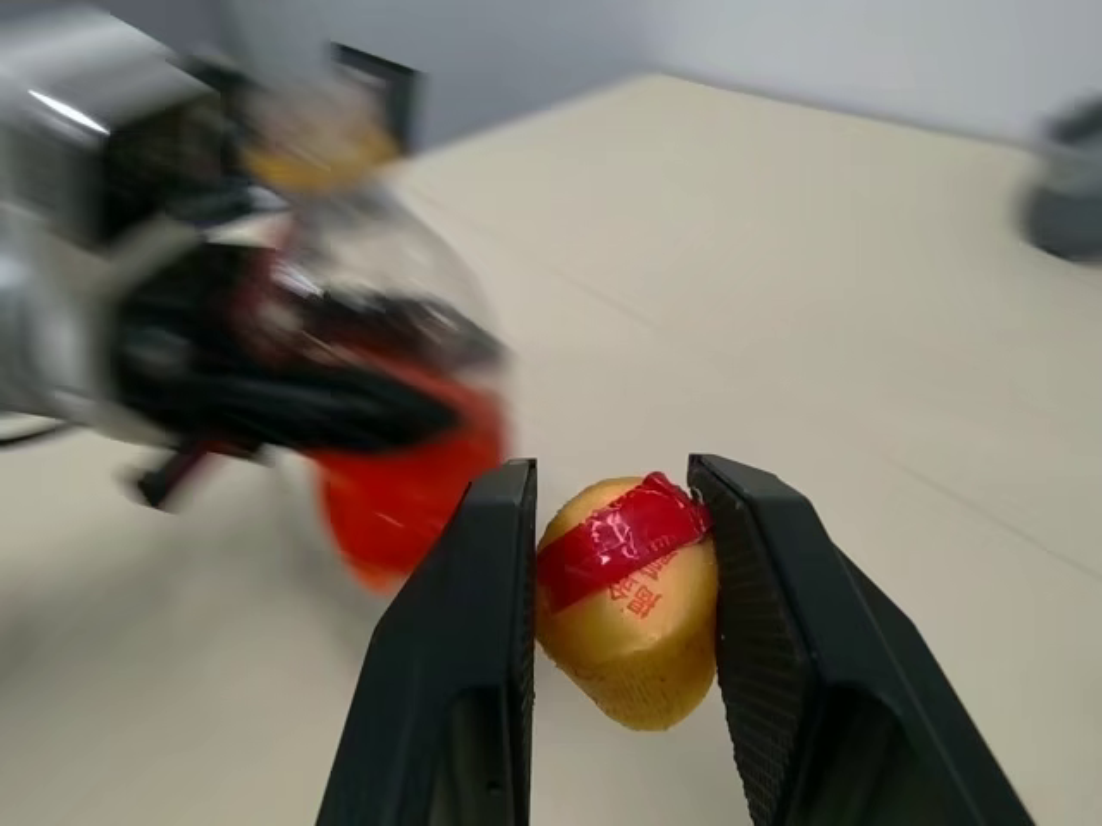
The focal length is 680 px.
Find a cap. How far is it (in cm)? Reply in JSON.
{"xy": [631, 596], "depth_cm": 8.1}
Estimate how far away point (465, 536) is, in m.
0.076
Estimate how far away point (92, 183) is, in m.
0.144
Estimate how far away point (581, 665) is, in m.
0.084
